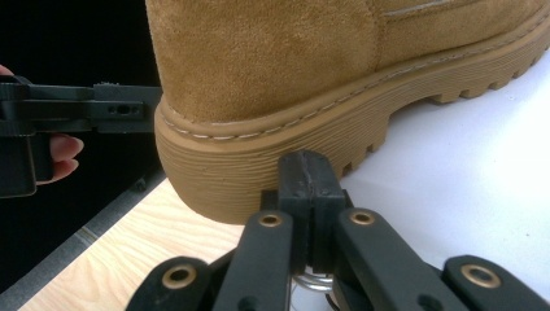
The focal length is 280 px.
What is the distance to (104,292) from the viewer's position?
0.31 metres

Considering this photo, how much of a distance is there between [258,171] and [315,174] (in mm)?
33

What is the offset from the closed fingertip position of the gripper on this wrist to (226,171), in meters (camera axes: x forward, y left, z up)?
(0.005, 0.029, 0.000)

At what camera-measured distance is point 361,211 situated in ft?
0.24

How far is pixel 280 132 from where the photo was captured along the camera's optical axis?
0.11 m

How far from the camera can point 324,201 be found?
7.7 cm

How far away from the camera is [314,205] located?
7.7 centimetres

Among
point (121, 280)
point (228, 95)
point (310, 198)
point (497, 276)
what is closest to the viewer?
point (497, 276)

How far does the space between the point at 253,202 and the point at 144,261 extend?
0.27m

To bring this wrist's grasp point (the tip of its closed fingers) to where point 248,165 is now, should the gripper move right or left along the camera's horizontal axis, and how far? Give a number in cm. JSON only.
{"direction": "left", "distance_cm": 2.0}

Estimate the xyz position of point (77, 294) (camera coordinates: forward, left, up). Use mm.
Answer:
(315, 222, -157)

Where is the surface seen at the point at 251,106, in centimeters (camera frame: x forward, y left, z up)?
(11.0, 0.9, 1.9)

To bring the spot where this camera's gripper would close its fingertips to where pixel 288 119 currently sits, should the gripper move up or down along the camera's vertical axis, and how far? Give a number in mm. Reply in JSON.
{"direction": "up", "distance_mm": 21}

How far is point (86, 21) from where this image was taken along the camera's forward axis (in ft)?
2.97

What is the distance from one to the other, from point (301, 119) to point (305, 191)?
0.156 feet

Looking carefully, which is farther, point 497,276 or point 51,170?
point 51,170

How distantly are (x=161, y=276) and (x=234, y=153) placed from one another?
0.06m

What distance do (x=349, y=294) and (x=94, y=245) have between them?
0.40 meters

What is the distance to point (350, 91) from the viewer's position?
0.13 m

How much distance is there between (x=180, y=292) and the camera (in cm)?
5.3

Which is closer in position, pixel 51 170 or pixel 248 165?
pixel 248 165

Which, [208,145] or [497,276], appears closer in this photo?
[497,276]

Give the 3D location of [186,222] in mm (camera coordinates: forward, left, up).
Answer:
(365, 114, -87)

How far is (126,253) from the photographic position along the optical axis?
0.35 m

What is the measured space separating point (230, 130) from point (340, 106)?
5.1 centimetres

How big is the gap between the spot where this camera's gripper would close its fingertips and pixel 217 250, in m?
0.24

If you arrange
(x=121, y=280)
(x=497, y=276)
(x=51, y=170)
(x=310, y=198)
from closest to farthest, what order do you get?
(x=497, y=276)
(x=310, y=198)
(x=51, y=170)
(x=121, y=280)
